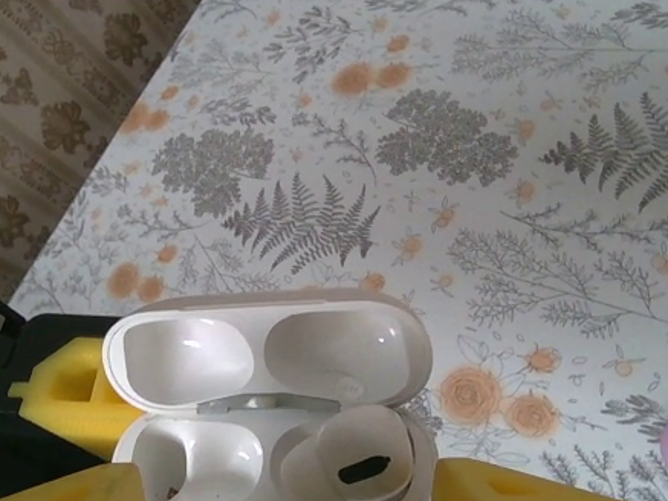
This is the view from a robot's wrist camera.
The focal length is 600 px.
What distance separates the case at (269, 429) from the camera (inches)? -> about 4.2 inches
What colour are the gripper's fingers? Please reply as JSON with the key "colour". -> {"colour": "yellow"}
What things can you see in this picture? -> There is an open earbud case with an earbud in it, a surface printed with plants and flowers, parts of the gripper, and a brown patterned area in the corner.
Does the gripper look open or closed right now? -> The gripper looks open, with its fingers spread apart.
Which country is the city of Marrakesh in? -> Morocco
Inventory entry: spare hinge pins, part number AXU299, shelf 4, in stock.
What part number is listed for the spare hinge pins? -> AXU299
